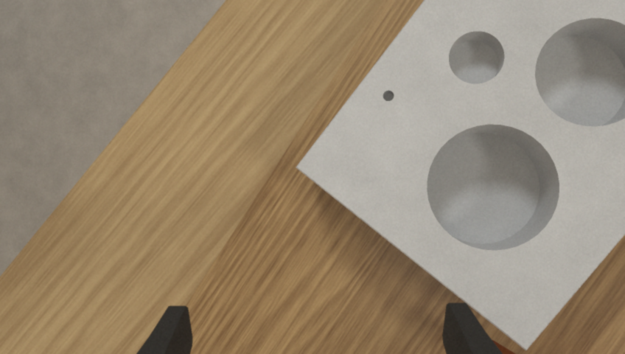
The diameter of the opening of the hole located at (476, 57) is 2.0 cm.
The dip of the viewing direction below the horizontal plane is 80°.
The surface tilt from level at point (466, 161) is 0°.
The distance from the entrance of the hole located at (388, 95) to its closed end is 0.5 cm.
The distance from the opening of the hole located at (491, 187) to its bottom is 2.4 cm.
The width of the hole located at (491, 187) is 4.7 cm.
